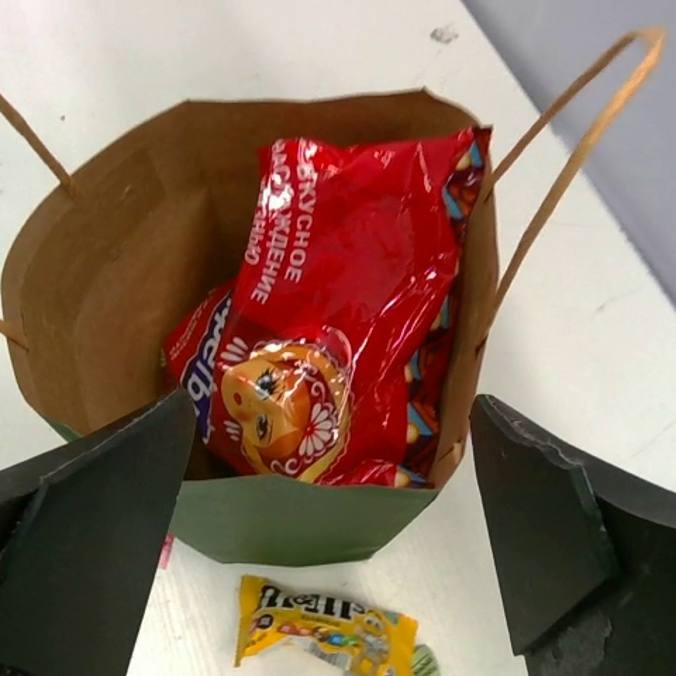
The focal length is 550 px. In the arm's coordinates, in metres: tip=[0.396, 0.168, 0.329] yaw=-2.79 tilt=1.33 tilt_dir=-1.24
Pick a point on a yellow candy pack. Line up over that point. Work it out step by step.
Yellow candy pack: at (371, 641)
Where the gripper would land: (317, 484)
Error right in the image ~ 0.043 m
Error up in the image ~ -0.070 m
Image right, in the arm's axes = (cos(yaw), sin(yaw)) = (cos(-2.79), sin(-2.79)) = (-0.939, -0.344)
Image up, in the arm's axes = (-sin(yaw), cos(yaw)) = (0.344, -0.939)
Move = error right * image right + error up * image up = 0.043 * (-0.939, -0.344) + (-0.070) * (0.344, -0.939) = (-0.064, 0.051) m
Target = tip + move = (0.396, 0.168) + (-0.064, 0.051) = (0.332, 0.219) m
Distance to move = sqrt((-0.064)**2 + 0.051**2) = 0.082 m
Lined up before the move (within 0.02 m)? 0.082 >= 0.02, so no
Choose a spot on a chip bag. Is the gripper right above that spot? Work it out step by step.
Chip bag: at (351, 259)
Where the gripper would land: (317, 484)
Error right in the image ~ 0.010 m
Error up in the image ~ 0.089 m
Image right, in the arm's axes = (cos(yaw), sin(yaw)) = (cos(-2.79), sin(-2.79)) = (-0.939, -0.344)
Image up, in the arm's axes = (-sin(yaw), cos(yaw)) = (0.344, -0.939)
Move = error right * image right + error up * image up = 0.010 * (-0.939, -0.344) + 0.089 * (0.344, -0.939) = (0.021, -0.087) m
Target = tip + move = (0.396, 0.168) + (0.021, -0.087) = (0.417, 0.081) m
Distance to move = sqrt(0.021**2 + (-0.087)**2) = 0.089 m
Lined up (within 0.02 m)? 0.089 >= 0.02, so no
